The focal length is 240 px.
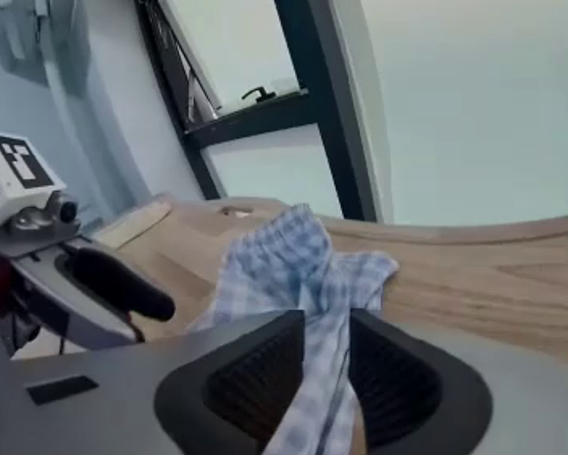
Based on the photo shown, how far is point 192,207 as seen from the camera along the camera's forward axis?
0.68 metres

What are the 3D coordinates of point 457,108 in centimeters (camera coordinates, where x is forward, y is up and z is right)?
(43.3, 27.0, 39.9)

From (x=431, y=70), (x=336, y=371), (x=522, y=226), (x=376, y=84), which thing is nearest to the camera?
(x=336, y=371)

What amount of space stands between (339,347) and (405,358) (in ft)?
0.42

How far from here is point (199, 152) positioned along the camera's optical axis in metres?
1.27

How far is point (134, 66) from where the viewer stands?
3.190 feet

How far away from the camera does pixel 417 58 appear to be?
42.7 centimetres

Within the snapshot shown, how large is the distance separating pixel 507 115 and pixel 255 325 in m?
0.63

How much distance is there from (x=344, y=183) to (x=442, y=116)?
0.32 m

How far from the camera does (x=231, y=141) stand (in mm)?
1051

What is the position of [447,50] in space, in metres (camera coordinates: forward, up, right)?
(0.371, 0.384, 0.351)

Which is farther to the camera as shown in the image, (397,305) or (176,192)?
(176,192)

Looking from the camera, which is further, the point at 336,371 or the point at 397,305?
the point at 397,305

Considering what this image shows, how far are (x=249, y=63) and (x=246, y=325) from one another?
1042mm

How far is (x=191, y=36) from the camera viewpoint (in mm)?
981

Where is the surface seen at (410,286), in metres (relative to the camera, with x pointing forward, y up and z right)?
(0.210, -0.059, 0.116)

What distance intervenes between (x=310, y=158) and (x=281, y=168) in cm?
16.6

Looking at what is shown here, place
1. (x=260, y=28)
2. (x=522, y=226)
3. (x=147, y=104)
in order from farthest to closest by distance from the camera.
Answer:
(x=147, y=104), (x=260, y=28), (x=522, y=226)

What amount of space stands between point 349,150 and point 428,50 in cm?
31.5

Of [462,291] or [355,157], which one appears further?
[355,157]

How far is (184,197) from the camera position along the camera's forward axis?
1.29 meters

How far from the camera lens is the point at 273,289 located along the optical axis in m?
0.22

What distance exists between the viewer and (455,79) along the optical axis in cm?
39.8
